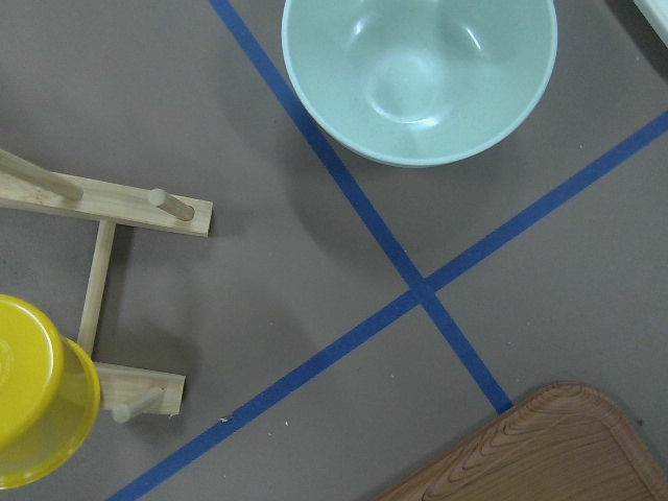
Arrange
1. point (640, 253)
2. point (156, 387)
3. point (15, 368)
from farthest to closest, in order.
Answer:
point (640, 253)
point (156, 387)
point (15, 368)

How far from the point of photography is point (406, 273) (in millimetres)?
283

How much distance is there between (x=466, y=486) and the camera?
25.8 cm

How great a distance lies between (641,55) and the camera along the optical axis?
29.0 cm

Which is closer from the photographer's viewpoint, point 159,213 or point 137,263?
point 159,213

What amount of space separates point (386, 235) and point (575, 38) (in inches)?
6.55

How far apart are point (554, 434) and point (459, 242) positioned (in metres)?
0.115

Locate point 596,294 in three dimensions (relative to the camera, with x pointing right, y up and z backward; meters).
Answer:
(0.151, -0.024, -0.279)

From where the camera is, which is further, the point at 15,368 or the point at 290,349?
the point at 290,349

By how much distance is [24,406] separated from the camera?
181 millimetres

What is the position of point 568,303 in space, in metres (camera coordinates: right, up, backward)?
(0.135, -0.029, -0.279)

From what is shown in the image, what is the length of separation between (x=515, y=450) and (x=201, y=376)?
0.178m

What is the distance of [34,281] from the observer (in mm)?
288

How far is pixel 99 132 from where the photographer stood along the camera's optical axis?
0.294 metres

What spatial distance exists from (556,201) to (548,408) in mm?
117

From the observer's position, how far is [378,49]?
0.937 feet

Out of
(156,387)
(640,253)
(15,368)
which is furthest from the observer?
(640,253)

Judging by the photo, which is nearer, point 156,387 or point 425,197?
point 156,387

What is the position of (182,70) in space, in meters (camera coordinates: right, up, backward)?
(-0.093, 0.111, -0.296)

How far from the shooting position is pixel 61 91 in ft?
0.975

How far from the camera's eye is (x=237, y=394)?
0.280 meters

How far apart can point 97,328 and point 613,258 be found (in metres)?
0.304

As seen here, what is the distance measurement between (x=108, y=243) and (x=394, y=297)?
16.9 cm
